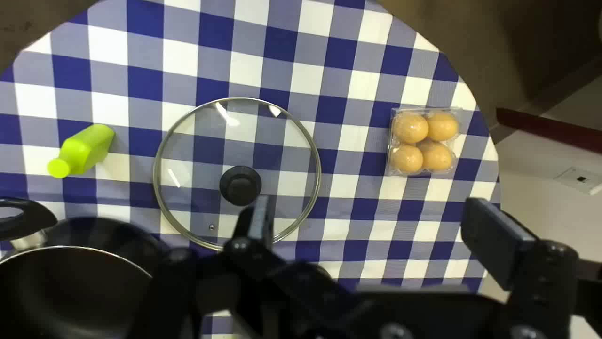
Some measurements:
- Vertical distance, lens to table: 49 cm.
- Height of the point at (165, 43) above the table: 0 cm.
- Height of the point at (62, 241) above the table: 8 cm.
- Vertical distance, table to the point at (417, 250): 0 cm.
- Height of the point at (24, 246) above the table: 10 cm.
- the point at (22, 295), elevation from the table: 3 cm.
